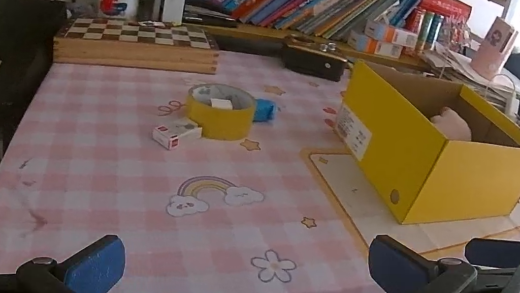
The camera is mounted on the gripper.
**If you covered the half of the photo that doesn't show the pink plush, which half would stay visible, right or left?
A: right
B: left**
A

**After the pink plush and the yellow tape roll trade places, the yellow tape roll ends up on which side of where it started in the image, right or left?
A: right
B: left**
A

